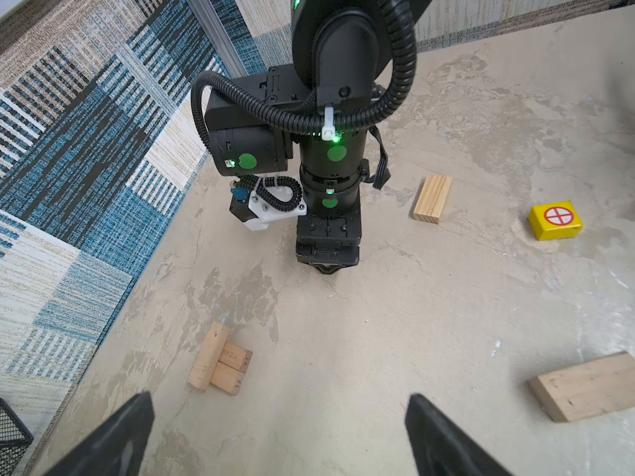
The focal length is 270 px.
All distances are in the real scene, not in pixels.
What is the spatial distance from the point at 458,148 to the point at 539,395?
27.8cm

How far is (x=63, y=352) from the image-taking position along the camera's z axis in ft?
1.372

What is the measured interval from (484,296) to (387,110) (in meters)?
0.226

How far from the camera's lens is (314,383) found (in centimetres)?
30.8

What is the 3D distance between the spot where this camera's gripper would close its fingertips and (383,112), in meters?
0.146

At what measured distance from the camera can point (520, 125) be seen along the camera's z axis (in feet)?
1.255

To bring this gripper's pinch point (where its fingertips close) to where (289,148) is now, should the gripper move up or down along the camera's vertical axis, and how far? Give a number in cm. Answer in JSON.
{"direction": "up", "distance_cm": 11.6}

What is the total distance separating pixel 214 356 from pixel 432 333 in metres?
0.258

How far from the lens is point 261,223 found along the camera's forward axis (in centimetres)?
31.1

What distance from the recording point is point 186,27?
57.0 cm

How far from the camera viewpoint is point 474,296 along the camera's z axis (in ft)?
0.998

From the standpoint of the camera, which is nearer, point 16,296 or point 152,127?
point 16,296

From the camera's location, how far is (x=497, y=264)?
1.023 feet

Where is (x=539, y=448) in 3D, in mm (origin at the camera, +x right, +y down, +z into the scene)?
(169, 152, 240)

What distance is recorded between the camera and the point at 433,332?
0.980 ft

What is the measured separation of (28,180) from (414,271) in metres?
0.579

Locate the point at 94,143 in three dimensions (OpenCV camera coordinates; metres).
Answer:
(-0.411, -0.163, 0.434)

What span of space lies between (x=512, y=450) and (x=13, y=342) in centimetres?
64.1

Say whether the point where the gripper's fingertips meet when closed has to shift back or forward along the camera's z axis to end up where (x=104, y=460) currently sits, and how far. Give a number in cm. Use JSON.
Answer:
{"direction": "back", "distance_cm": 3.1}

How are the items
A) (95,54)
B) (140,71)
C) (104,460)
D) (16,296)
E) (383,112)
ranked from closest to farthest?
(104,460), (383,112), (16,296), (95,54), (140,71)

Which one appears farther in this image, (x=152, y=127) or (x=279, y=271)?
(x=152, y=127)

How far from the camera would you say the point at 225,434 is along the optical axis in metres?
0.310

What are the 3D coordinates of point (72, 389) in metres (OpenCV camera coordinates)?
(-0.440, 0.256, 0.428)

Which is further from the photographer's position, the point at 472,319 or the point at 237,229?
the point at 237,229

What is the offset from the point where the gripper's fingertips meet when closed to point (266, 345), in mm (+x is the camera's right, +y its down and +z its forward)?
(-55, 83, 253)

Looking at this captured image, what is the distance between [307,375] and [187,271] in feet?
0.920

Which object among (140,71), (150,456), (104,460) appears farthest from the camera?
(140,71)
